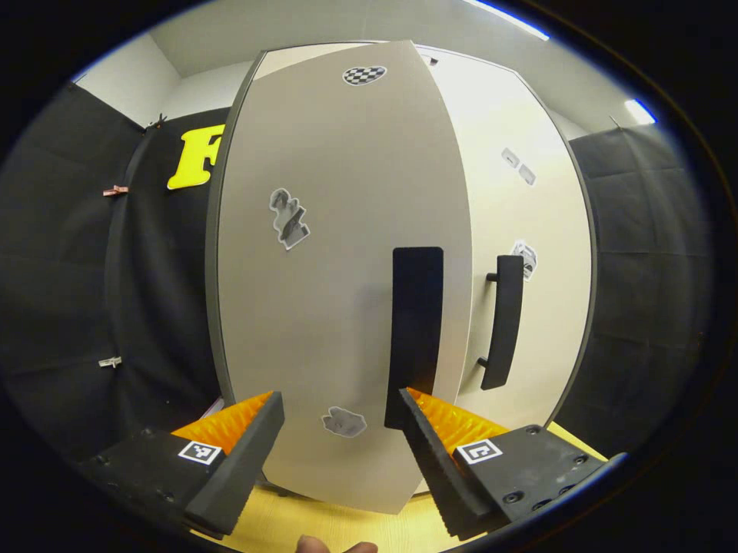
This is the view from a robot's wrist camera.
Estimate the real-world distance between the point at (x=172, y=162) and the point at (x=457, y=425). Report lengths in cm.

~109.0 cm

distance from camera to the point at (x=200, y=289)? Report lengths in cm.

~66.7 cm

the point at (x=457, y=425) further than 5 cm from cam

yes

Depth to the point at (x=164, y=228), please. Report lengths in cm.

~61.5 cm

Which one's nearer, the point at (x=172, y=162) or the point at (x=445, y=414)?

the point at (x=445, y=414)

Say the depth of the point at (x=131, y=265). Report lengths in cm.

~56.7 cm

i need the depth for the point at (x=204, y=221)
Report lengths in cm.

~66.2 cm

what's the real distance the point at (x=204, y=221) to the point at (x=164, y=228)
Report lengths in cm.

~16.6 cm

